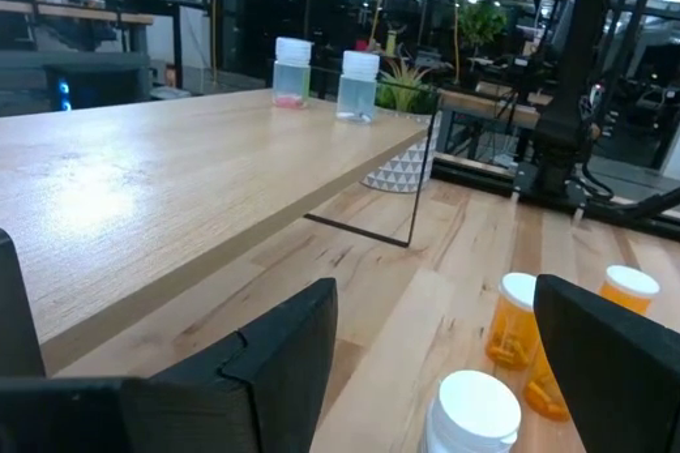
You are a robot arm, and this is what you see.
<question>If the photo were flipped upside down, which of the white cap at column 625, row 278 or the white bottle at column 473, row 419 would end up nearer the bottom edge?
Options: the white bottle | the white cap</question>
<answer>the white cap</answer>
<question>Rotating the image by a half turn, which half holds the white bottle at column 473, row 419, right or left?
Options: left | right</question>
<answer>left</answer>
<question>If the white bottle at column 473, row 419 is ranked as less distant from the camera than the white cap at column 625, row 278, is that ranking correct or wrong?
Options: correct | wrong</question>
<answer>correct</answer>
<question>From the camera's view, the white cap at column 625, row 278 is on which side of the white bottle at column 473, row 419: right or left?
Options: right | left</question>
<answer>right</answer>
